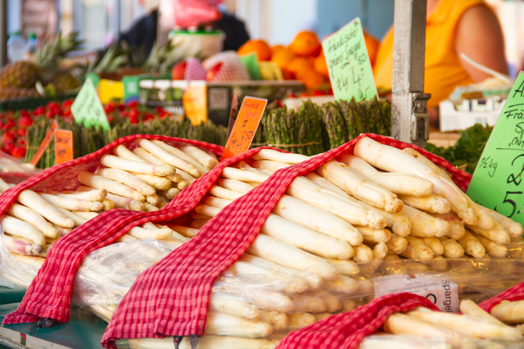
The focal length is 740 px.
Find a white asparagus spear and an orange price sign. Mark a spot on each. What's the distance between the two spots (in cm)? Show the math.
White asparagus spear: pixel (316, 198), depth ≈ 87.2 cm
Orange price sign: pixel (244, 126), depth ≈ 112.3 cm
Difference in the image plane ≈ 13.5 cm
Depth difference = 112.3 − 87.2 = 25.1 cm
Total distance = √(difference in the image plane² + depth difference²) = √(13.5² + 25.1²) = 28.5 cm
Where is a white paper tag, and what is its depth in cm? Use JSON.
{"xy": [421, 288], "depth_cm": 82.6}
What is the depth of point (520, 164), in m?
0.933
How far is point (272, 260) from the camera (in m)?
0.851
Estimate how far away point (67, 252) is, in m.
0.919
